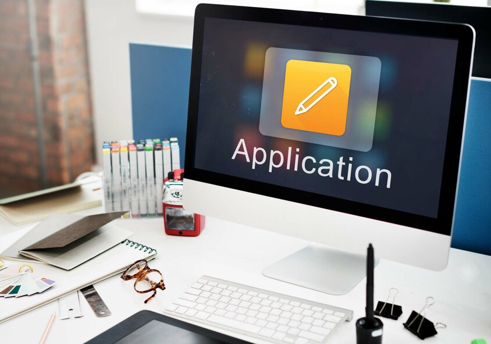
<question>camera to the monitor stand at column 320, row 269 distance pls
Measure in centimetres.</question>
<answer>146 cm</answer>
